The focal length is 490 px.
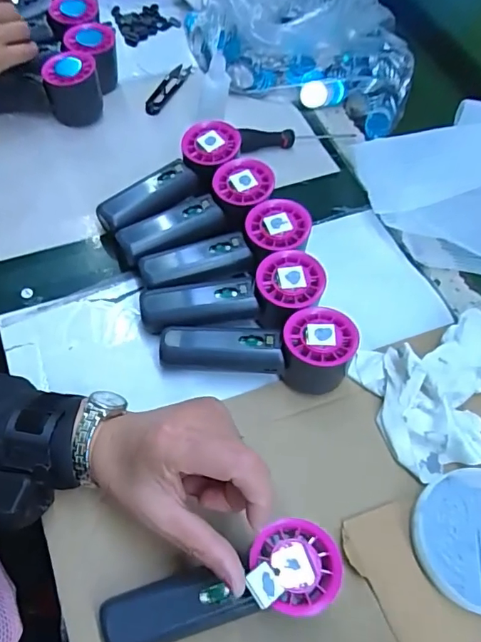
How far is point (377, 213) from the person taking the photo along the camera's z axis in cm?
52.3

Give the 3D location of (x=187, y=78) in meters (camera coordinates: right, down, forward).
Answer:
(-0.069, -0.292, 0.622)

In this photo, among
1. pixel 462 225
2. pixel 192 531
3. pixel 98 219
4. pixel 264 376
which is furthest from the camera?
pixel 462 225

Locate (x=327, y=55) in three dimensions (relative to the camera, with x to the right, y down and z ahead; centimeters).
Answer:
(9.9, -31.9, 65.2)

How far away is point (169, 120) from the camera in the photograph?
1.887 ft

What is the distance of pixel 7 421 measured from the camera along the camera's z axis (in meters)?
0.32

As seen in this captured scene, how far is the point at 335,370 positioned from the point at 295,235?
124mm

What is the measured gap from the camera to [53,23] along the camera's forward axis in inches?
22.94

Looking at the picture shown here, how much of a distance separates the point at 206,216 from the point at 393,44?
37.3 centimetres

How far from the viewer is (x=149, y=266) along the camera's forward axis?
1.442ft

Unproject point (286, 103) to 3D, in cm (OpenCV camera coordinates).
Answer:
(5.0, -25.8, 63.2)

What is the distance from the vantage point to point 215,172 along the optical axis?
0.48 meters

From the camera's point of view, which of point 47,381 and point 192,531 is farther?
point 47,381

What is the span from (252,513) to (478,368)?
264mm

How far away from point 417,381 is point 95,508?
0.28m

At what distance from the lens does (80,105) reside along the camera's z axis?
57.1 centimetres

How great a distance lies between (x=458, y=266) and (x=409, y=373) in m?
0.17

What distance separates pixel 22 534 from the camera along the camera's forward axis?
48.4 centimetres

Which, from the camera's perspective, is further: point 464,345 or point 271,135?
point 271,135

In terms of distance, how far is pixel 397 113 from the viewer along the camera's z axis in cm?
64.5

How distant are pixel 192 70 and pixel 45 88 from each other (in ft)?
0.62

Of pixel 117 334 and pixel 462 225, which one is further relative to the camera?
pixel 462 225

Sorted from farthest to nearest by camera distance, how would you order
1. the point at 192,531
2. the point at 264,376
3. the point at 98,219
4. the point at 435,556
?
1. the point at 98,219
2. the point at 264,376
3. the point at 435,556
4. the point at 192,531
